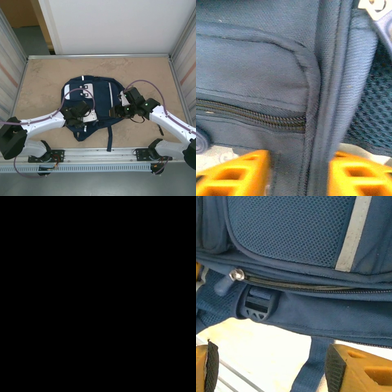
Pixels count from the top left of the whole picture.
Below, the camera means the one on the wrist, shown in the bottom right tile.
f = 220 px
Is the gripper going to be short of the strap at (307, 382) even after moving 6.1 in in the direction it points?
no
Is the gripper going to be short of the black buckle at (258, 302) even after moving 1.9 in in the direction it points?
yes
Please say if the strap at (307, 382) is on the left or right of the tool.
right
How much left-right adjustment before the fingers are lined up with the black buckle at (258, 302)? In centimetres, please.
left: 1.4 cm
